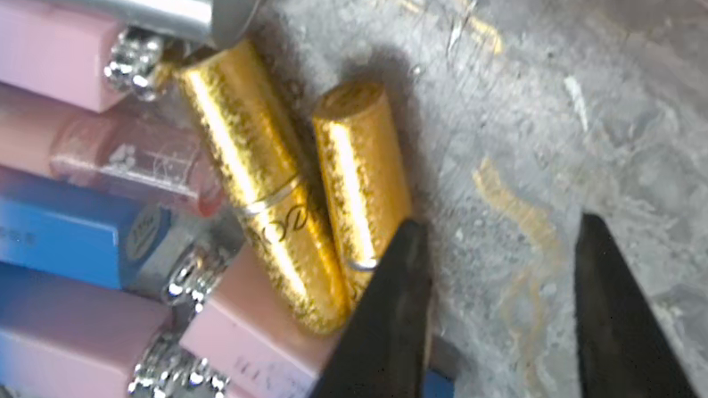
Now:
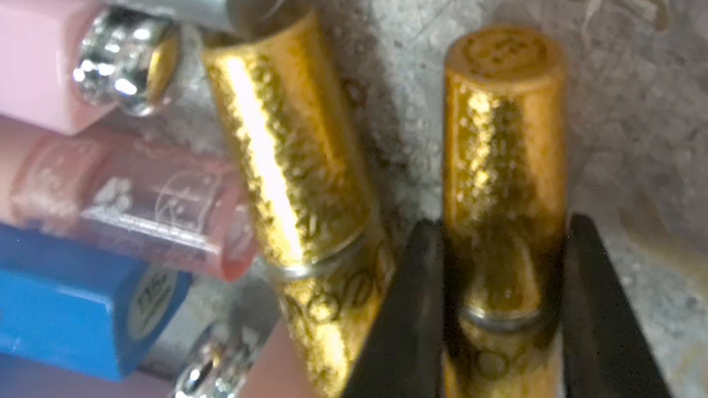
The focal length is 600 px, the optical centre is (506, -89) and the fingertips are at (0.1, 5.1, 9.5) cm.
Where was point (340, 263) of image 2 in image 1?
[281, 202]
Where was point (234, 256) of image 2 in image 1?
[208, 200]
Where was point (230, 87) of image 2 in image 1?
[192, 90]
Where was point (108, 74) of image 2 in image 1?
[127, 72]
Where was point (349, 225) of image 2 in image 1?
[286, 176]
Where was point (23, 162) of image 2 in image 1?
[57, 133]
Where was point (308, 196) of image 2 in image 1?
[254, 156]
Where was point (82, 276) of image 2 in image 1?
[96, 212]
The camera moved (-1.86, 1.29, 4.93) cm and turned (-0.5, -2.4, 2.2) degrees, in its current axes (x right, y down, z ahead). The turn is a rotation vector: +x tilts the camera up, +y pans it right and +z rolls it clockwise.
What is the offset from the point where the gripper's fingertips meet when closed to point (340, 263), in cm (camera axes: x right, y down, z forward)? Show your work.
Match in image 1: (281, 202)
Lens distortion: small
Without the rotation = (281, 202) rotated by (0.5, 2.4, -2.2) degrees = (321, 199)
Parallax in y = 199 − 263 = -64 px
Pixels from centre = 199 − (-89) = 288 px
Depth = (focal length × move down − pixels from centre × move ahead) / parallax = (600 × 1.29 − 288 × 4.93) / (-64) = (774 − 1419.84) / (-64) = -645.84 / (-64) = 10.1 cm
Right of the camera ≈ -2.8 cm
Down from the camera ≈ 5.5 cm
Offset = (right, down, depth) − fingertips = (-2.8, 5.5, 10.1) − (0.1, 5.1, 9.5) = (-2.9, 0.4, 0.6) cm
Between the fingers? maybe
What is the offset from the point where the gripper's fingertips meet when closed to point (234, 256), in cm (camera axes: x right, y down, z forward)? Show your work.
Match in image 1: (208, 200)
Lens distortion: small
Without the rotation = (208, 200) rotated by (0.5, 2.4, -2.2) degrees = (251, 199)
Parallax in y = 199 − 256 = -57 px
Pixels from centre = 199 − (-89) = 288 px
Depth = (focal length × move down − pixels from centre × move ahead) / parallax = (600 × 1.29 − 288 × 4.93) / (-57) = (774 − 1419.84) / (-57) = -645.84 / (-57) = 11.3 cm
Right of the camera ≈ -5.1 cm
Down from the camera ≈ 6.1 cm
Offset = (right, down, depth) − fingertips = (-5.1, 6.1, 11.3) − (0.1, 5.1, 9.5) = (-5.2, 1.0, 1.8) cm
Between the fingers? no
